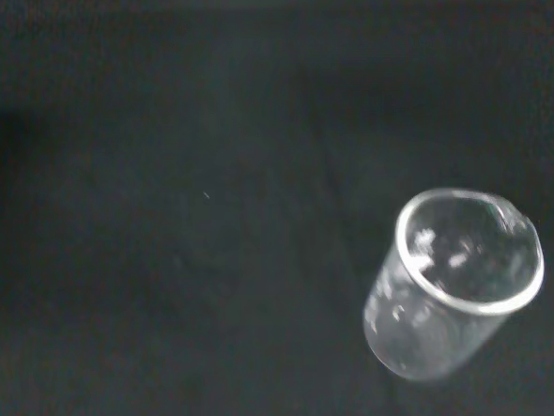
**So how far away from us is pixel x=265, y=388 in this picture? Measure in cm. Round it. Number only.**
25

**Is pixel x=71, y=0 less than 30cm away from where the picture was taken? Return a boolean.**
false

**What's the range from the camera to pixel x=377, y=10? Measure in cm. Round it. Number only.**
42

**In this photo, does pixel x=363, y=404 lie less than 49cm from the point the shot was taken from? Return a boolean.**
true

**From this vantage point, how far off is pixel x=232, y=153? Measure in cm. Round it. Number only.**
33

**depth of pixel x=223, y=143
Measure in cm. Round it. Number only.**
33

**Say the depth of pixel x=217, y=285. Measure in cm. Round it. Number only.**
28

